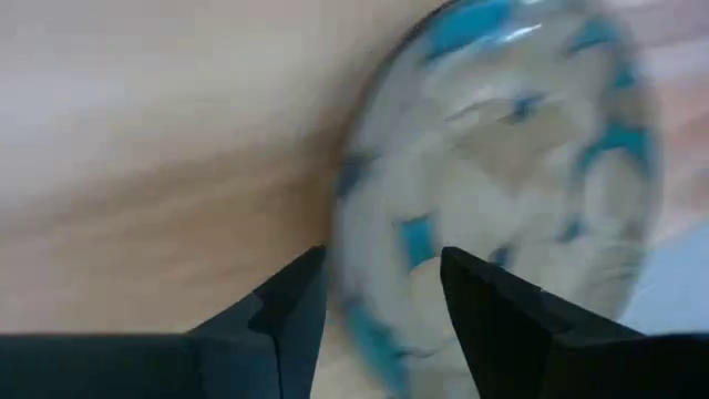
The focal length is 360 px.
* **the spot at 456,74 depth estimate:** 6.3 inches
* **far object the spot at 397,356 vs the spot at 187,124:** the spot at 397,356
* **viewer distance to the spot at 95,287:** 5.0 inches
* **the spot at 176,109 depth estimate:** 5.1 inches
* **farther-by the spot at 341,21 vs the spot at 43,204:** 1.3 inches
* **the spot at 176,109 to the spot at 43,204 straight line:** 2.1 inches
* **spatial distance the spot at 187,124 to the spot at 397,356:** 5.1 inches
